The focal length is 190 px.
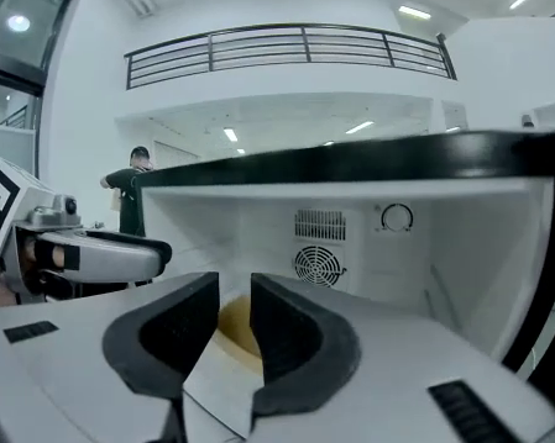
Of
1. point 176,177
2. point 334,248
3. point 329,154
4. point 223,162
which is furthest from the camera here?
point 334,248

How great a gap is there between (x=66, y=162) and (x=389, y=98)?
4.589 m

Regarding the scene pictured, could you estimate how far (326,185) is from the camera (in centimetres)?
10.8

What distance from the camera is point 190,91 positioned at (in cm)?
203.6

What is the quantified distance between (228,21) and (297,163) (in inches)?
140.45

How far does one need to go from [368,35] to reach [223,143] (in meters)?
3.867

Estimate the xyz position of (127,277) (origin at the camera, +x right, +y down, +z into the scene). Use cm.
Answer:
(-11.4, 5.0, 11.9)

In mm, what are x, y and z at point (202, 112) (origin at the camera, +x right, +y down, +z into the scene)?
(-1221, -1819, 2613)

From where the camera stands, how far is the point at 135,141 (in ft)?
8.479

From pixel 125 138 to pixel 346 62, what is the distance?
383.1cm

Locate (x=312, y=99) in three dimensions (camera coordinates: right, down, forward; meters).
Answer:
(0.593, -1.787, 2.467)

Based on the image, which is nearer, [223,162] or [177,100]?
[223,162]

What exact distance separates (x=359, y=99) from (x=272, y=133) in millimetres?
2112

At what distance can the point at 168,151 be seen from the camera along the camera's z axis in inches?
149.62

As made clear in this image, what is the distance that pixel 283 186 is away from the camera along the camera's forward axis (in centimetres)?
12.1

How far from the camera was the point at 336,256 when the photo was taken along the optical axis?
0.325 m

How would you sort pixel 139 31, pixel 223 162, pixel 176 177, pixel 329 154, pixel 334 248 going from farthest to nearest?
pixel 139 31
pixel 334 248
pixel 176 177
pixel 223 162
pixel 329 154

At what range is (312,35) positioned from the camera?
203.3 cm

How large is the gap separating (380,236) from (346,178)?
228mm

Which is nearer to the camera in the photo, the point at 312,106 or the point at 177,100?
the point at 177,100

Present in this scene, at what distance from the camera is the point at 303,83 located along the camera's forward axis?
7.016ft

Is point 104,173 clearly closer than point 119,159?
Yes

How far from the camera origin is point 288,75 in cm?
209.5
